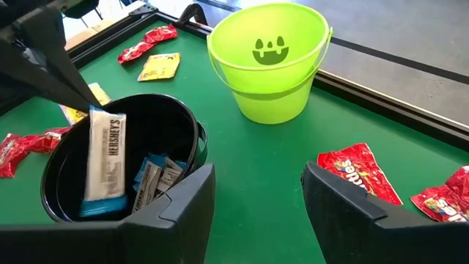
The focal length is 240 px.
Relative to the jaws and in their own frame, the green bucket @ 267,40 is 3 cm to the right, 6 cm up and 30 cm forward.
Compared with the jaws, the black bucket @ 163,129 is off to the left.
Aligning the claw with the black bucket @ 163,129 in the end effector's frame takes 10 cm to the left and 4 cm down.
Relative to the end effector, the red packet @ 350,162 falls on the right.
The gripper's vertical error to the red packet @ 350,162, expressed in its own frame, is 8 cm down.
